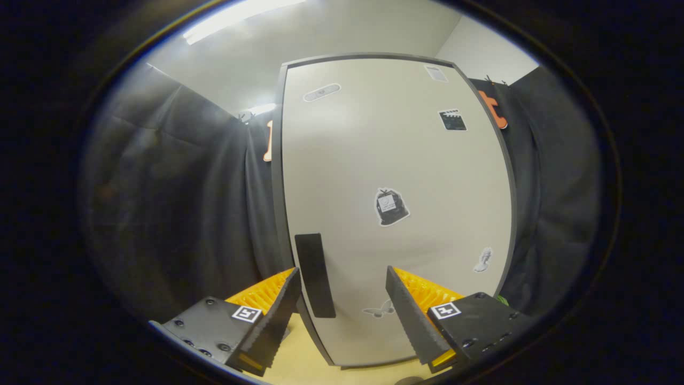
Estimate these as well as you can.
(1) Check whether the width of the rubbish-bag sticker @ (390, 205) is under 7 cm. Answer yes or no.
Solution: yes
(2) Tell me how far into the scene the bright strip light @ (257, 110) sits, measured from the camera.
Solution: 0.866 m
